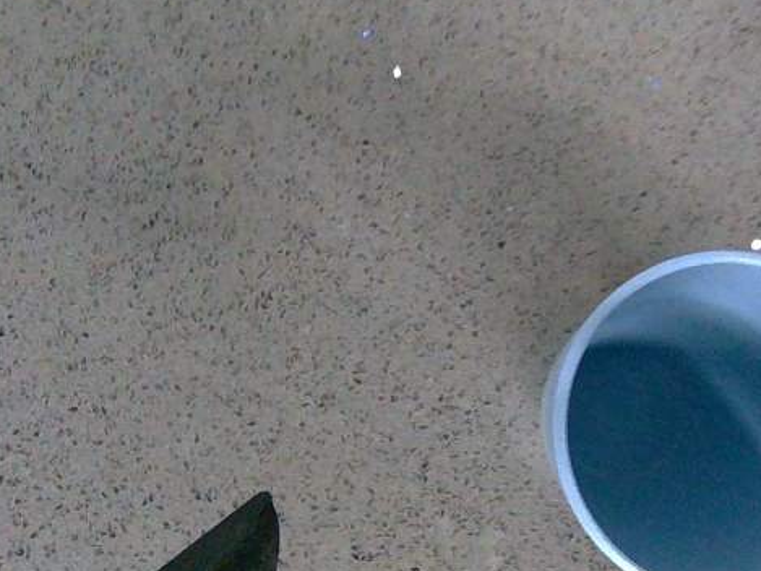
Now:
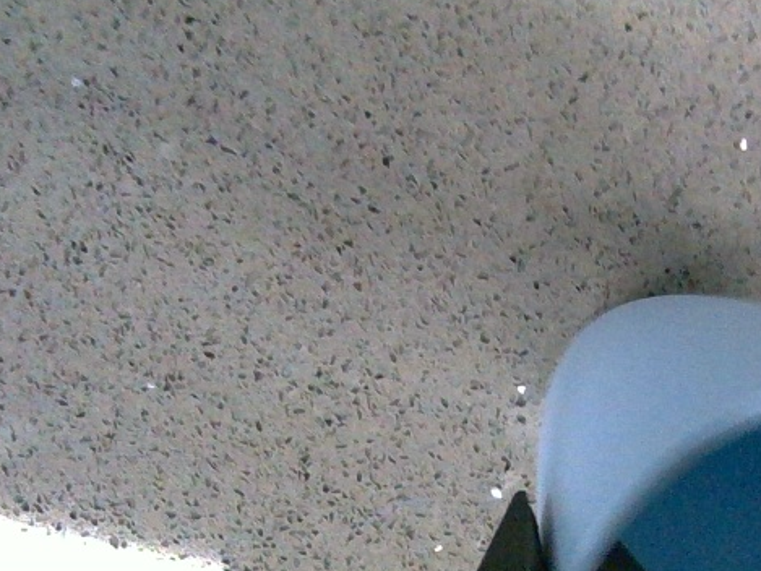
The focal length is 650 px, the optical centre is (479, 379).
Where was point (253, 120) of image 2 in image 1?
[404, 212]
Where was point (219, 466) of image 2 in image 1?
[356, 469]
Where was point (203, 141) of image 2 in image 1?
[365, 225]
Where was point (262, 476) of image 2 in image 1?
[389, 478]
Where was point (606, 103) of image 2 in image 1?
[659, 212]
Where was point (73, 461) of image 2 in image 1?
[241, 460]
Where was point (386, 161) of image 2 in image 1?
[499, 245]
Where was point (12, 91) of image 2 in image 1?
[231, 185]
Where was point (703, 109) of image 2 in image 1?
[729, 219]
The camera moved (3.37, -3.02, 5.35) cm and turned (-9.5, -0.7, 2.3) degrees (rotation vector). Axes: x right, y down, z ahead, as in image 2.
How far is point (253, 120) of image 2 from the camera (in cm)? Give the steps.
Match in image 1: (404, 212)
Lens distortion: small
With the camera's turn undone = (404, 212) rotated by (9.5, 0.7, -2.3) degrees = (399, 94)
Parallax in x = 399 - 253 = 146 px
Pixels from centre = 399 - 479 = -80 px
Depth = (focal length * move right - pixels from centre * move ahead) / parallax = (650 * 3.37 - (-80) * 5.35) / 146 = (2190.5 - (-428)) / 146 = 2618.5 / 146 = 17.9 cm
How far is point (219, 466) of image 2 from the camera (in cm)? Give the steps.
Match in image 1: (356, 469)
Lens distortion: small
With the camera's turn undone = (356, 469) rotated by (9.5, 0.7, -2.3) degrees = (367, 365)
Parallax in x = 367 - 219 = 148 px
Pixels from centre = 367 - 479 = -112 px
Depth = (focal length * move right - pixels from centre * move ahead) / parallax = (650 * 3.37 - (-112) * 5.35) / 148 = (2190.5 - (-599.2)) / 148 = 2789.7 / 148 = 18.8 cm
